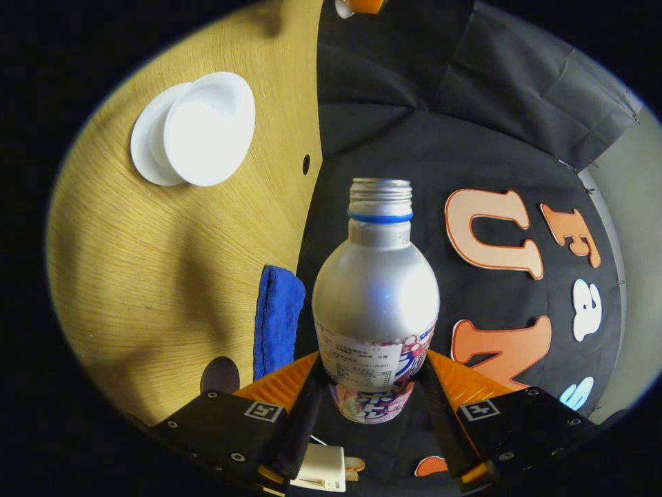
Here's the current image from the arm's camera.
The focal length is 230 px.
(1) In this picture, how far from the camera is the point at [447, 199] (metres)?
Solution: About 0.520 metres.
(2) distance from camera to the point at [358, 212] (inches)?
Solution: That's 3.5 inches.
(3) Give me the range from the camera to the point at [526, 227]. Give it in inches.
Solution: It's roughly 17.8 inches from the lens.
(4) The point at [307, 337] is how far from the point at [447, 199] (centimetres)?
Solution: Looks like 52.8 centimetres.
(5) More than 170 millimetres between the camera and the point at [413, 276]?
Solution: no
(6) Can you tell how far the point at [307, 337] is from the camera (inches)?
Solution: Estimated at 18.2 inches.
